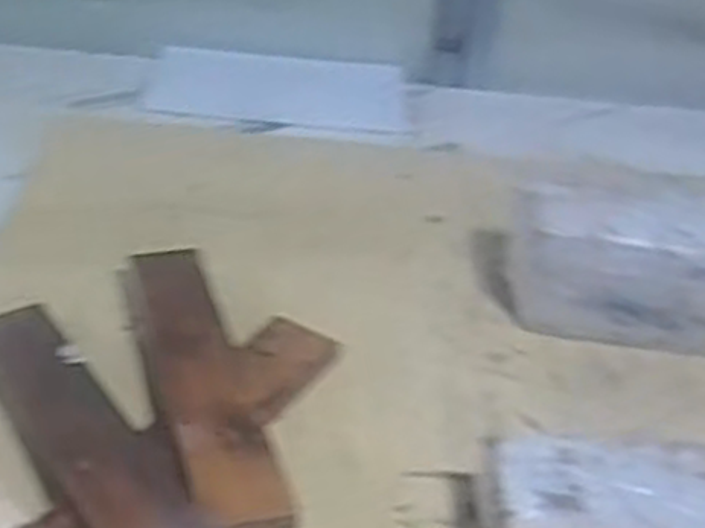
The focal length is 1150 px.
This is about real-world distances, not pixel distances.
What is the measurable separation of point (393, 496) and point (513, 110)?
0.649 m

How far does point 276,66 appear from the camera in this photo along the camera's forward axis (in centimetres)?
141.0

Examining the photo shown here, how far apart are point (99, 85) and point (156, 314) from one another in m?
0.511

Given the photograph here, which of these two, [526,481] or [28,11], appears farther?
[28,11]

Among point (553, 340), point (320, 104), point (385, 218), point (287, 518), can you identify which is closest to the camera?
point (287, 518)

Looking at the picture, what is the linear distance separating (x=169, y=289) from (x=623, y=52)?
1.296 m

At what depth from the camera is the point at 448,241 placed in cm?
108.6

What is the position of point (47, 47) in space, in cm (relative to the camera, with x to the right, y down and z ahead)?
(-37.7, -26.8, 138.8)

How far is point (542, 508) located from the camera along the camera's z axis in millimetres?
728

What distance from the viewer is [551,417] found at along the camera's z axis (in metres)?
0.896

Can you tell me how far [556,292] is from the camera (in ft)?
3.091

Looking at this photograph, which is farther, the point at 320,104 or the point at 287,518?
the point at 320,104

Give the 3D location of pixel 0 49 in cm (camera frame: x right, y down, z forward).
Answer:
(-41.5, -25.4, 131.8)

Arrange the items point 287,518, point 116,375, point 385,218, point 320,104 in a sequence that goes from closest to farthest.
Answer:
point 287,518 → point 116,375 → point 385,218 → point 320,104

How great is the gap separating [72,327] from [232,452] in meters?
0.207

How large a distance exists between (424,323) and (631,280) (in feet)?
0.545

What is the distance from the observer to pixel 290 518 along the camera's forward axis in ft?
2.437

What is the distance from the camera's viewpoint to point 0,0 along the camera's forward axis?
1.350 meters

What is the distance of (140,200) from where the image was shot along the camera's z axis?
1.059 m

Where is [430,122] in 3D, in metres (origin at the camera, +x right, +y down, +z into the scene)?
(0.089, -0.164, 1.343)

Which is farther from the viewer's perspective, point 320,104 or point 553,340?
point 320,104

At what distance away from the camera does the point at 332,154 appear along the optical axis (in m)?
1.200

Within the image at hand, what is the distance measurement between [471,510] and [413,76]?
712 millimetres
